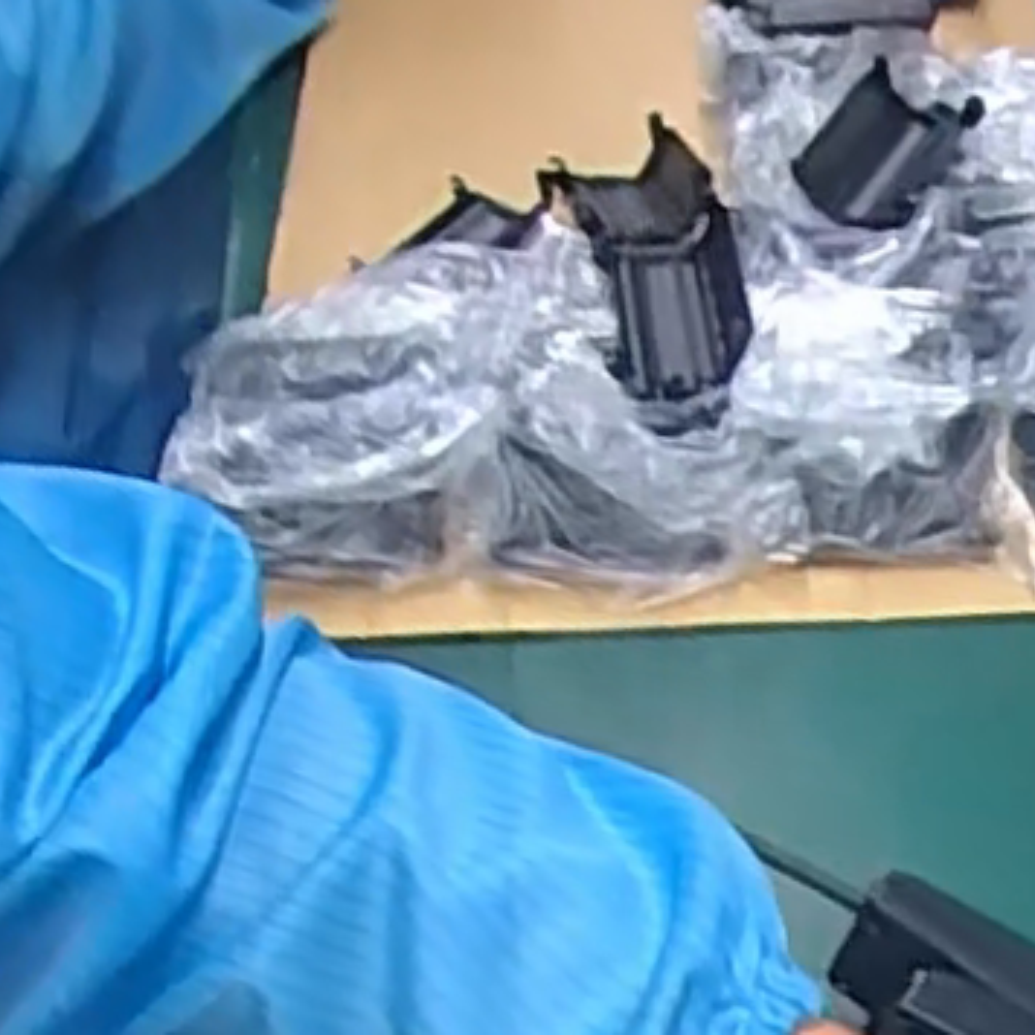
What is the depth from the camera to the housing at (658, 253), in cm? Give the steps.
Edge pixels: (559, 161), (666, 434)
True span parallel to the image plane ≈ 9.7 cm
Span in pixels = √((666 - 559)² + (434 - 161)²) = 293 px
Focal length ≈ 1800 px
Distance = focal length · true span / span in pixels = 1800 · 9.7 / 293 = 59.6 cm
